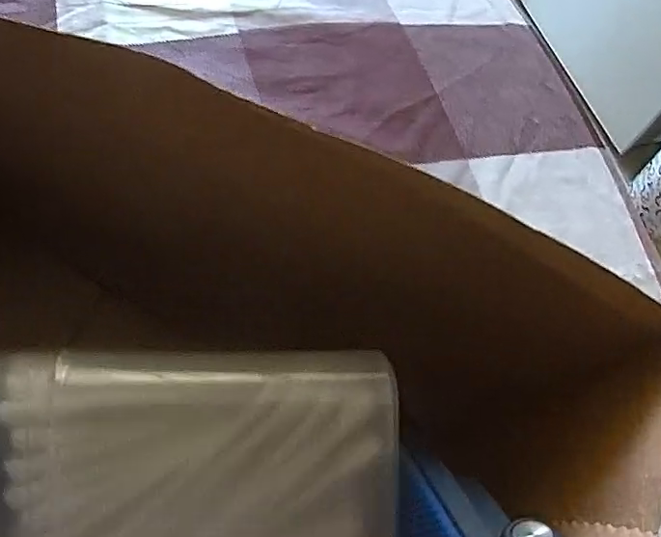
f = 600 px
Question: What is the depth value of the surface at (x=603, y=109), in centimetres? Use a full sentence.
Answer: The estimated depth of the surface at (x=603, y=109) from the camera is 137.4 cm.

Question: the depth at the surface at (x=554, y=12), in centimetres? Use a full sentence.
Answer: From the lens, the surface at (x=554, y=12) is about 141.8 cm away.

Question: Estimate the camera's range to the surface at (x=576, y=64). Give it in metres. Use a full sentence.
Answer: In this image, the depth of the surface at (x=576, y=64) is roughly 1.407 m.

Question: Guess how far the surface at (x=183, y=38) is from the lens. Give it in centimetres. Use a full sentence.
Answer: The surface at (x=183, y=38) is at a depth of 30.7 cm.

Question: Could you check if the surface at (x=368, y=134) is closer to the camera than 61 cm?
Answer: Yes

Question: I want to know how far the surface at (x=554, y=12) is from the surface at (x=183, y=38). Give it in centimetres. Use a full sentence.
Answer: The actual distance between the surface at (x=554, y=12) and the surface at (x=183, y=38) is close to 142.7 cm.

